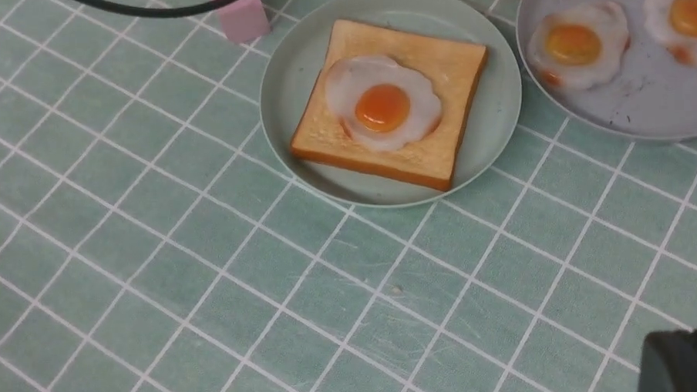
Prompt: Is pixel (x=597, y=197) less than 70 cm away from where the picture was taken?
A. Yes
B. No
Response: A. Yes

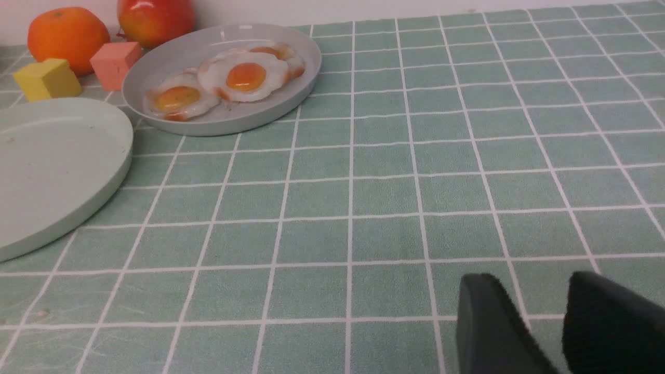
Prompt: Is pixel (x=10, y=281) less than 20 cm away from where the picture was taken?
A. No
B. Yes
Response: A. No

